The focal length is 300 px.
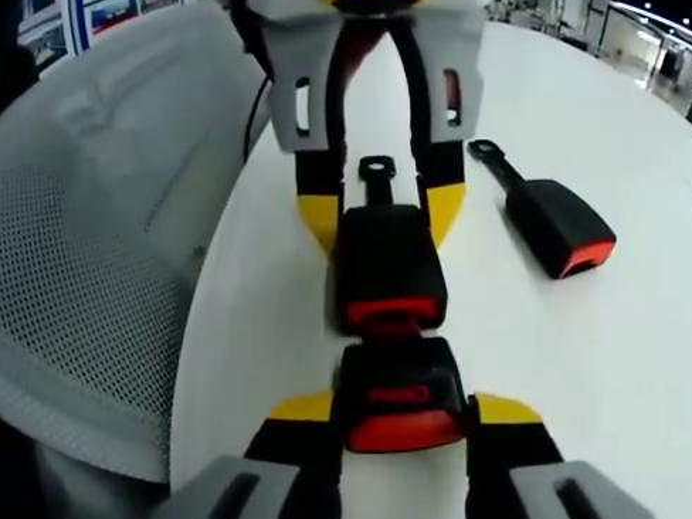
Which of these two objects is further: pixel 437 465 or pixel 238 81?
pixel 238 81

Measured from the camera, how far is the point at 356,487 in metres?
0.10

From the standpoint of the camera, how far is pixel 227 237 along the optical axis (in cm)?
20.4

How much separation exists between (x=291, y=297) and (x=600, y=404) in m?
0.18

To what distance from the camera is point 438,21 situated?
0.09 metres

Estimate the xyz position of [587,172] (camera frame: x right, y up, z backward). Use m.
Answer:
(0.235, 0.090, -0.217)

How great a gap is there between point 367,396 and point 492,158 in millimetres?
218

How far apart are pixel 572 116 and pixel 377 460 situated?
46.1cm

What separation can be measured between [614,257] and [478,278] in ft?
0.39

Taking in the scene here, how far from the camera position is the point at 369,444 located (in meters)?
0.10

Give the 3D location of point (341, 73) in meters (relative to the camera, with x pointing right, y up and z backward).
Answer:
(-0.005, 0.081, -0.113)

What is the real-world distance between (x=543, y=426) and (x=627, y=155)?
1.289 feet

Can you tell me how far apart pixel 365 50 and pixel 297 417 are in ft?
0.51

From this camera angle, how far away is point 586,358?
11.9 centimetres

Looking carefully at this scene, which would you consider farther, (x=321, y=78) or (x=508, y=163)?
(x=508, y=163)

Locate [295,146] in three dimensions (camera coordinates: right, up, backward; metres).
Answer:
(-0.024, 0.051, -0.130)

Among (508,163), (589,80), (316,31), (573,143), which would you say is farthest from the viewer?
(589,80)

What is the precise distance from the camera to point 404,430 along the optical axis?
0.324ft

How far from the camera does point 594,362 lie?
0.379ft

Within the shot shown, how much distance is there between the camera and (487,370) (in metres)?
0.13

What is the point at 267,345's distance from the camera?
15.1 cm

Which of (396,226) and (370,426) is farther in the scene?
(396,226)

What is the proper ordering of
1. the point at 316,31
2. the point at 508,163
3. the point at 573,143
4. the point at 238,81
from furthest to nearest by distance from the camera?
the point at 238,81, the point at 573,143, the point at 508,163, the point at 316,31
